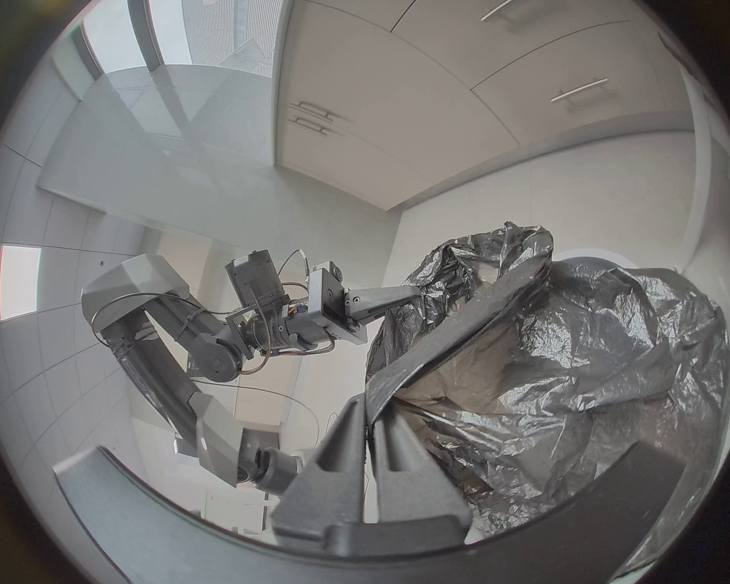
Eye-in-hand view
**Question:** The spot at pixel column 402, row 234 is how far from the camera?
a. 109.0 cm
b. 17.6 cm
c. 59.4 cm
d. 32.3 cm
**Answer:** a

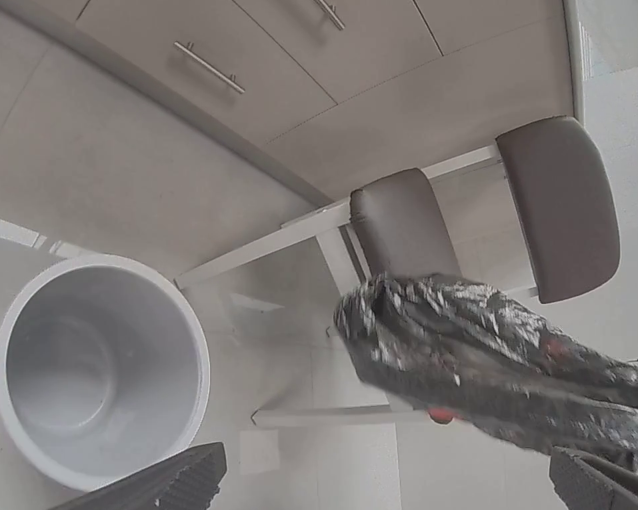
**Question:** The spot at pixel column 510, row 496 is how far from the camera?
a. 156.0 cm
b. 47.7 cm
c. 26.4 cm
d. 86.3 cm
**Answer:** d

